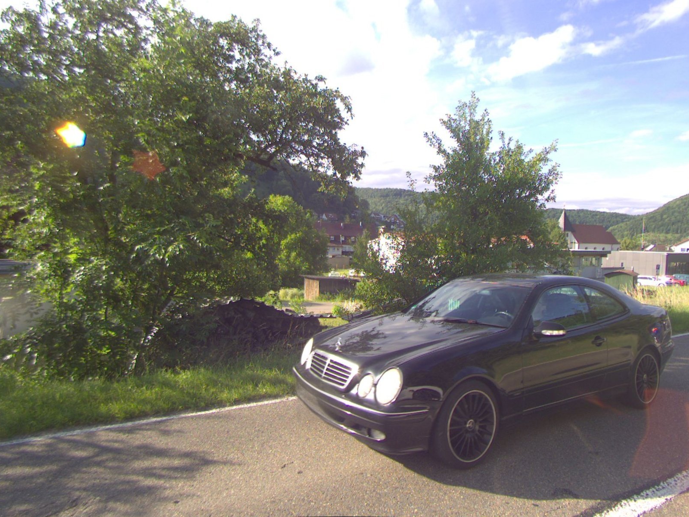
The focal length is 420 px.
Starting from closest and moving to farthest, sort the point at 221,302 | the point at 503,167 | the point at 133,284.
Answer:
the point at 133,284 < the point at 221,302 < the point at 503,167

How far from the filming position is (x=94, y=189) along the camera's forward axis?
258 inches

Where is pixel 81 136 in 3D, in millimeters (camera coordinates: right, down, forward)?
(-3981, -1773, 6443)

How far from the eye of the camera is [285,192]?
1518 inches

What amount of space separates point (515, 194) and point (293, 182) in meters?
5.26

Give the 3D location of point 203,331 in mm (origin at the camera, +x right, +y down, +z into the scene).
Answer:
(-2387, 1200, 7206)

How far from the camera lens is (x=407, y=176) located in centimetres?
964

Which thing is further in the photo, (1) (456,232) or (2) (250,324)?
(1) (456,232)

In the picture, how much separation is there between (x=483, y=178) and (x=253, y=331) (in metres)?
6.20

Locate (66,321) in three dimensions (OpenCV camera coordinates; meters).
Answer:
(-3.74, 0.82, 5.71)

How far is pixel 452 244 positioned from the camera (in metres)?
10.5

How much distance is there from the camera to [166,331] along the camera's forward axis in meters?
6.09

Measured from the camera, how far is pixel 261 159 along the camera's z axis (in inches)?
396

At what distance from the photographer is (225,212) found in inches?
262

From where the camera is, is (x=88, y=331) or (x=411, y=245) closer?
(x=88, y=331)

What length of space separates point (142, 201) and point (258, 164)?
4127 mm

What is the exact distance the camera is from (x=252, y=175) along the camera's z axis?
11.2 metres

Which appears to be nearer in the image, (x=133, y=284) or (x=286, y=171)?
(x=133, y=284)

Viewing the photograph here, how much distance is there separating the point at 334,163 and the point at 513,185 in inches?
154

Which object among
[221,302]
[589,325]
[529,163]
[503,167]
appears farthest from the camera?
[503,167]

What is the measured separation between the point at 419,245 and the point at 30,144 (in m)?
6.94

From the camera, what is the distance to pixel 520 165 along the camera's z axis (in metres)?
8.73

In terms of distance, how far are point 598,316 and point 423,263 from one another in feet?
19.0
